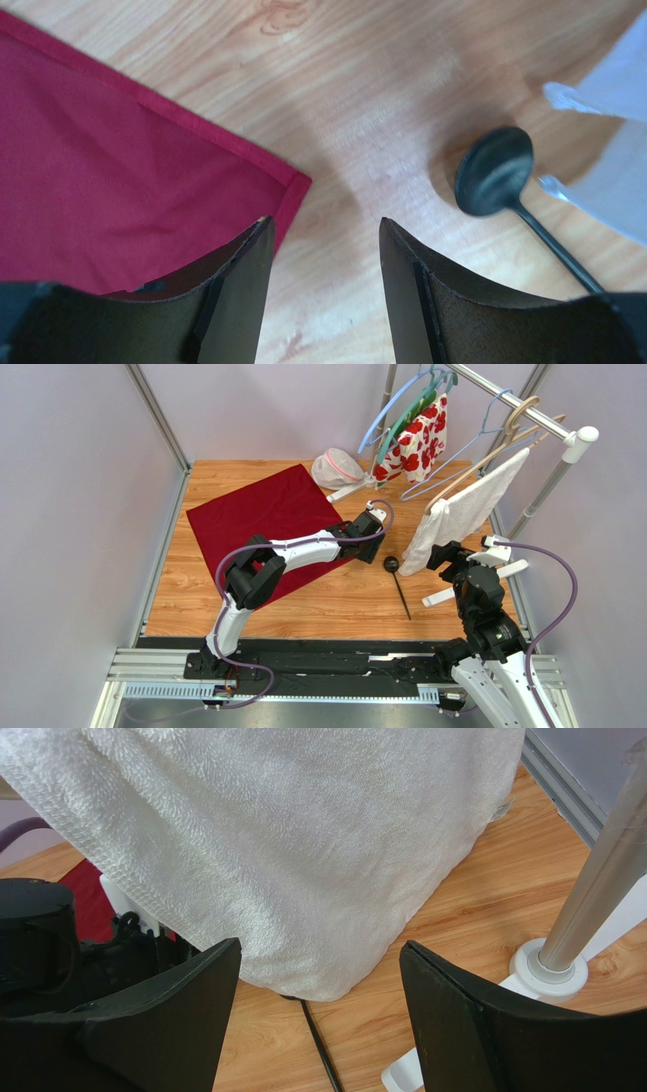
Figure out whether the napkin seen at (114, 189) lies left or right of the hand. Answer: My answer: left.
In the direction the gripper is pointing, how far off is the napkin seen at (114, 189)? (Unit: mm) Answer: Around 25 millimeters to go.
